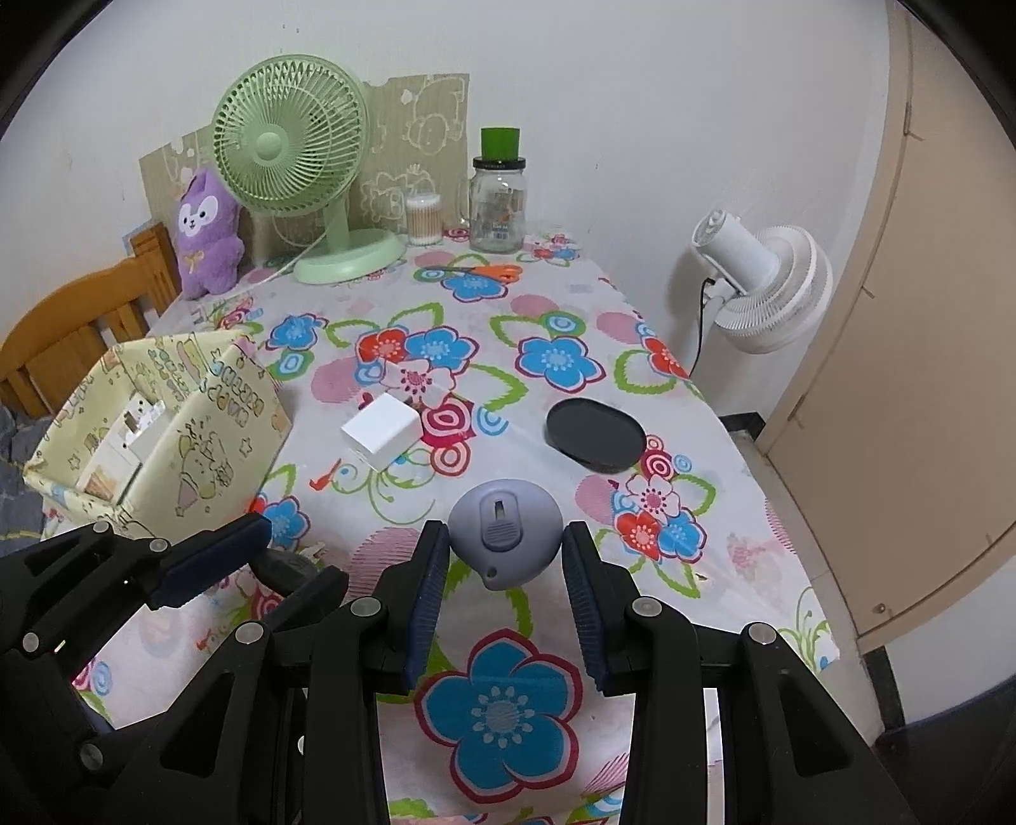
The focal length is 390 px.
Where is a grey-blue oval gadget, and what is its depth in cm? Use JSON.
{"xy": [506, 528], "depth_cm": 12.0}
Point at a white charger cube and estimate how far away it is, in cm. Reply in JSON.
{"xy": [386, 428], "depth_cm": 25.7}
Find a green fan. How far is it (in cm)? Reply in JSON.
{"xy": [291, 130], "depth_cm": 27.0}
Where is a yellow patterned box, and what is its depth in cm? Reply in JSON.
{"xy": [206, 468], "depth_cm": 18.2}
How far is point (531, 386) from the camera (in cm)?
32.4
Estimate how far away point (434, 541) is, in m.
0.109
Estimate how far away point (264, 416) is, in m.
0.243
